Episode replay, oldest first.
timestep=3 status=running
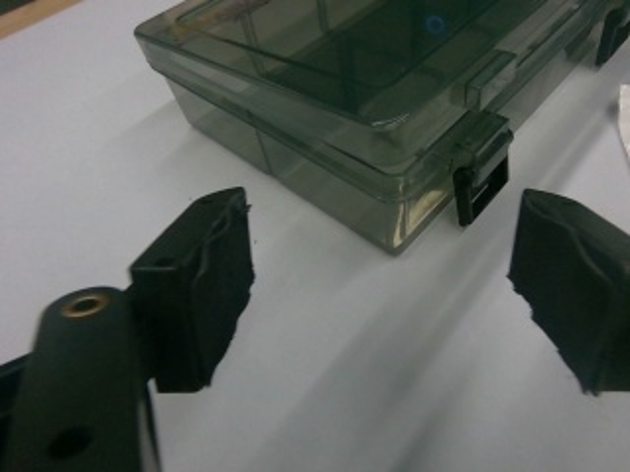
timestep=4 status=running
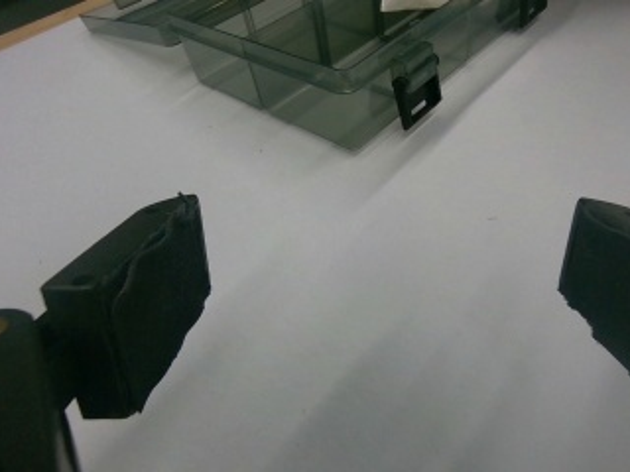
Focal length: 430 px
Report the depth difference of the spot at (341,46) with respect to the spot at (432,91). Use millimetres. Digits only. 49
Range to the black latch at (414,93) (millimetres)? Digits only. 189
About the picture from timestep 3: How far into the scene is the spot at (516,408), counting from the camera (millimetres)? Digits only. 114
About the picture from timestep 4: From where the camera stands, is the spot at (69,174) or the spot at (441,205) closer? spot at (441,205)
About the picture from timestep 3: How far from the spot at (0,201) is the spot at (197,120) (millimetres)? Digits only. 93
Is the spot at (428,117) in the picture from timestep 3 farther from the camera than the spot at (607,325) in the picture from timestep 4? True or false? true
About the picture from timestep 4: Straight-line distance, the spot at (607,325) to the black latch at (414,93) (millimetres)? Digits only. 138
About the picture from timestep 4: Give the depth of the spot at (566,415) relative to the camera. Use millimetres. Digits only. 110
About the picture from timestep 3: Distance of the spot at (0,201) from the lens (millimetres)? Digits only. 201
